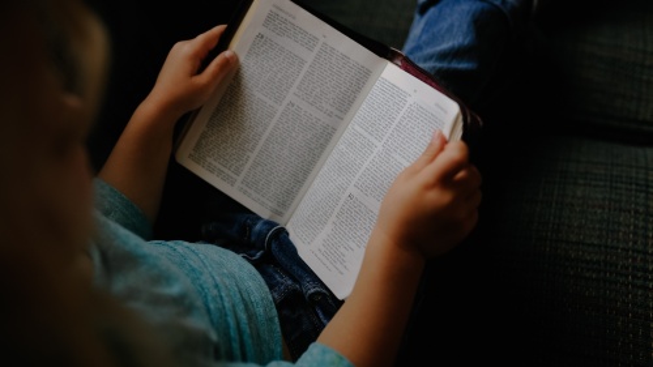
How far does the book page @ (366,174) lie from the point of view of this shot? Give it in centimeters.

79.5

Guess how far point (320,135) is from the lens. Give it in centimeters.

82.5

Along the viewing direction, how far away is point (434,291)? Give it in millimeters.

872

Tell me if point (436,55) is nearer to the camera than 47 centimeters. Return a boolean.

false

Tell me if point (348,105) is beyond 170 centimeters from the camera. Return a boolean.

false

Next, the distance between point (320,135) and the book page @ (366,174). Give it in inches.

2.4

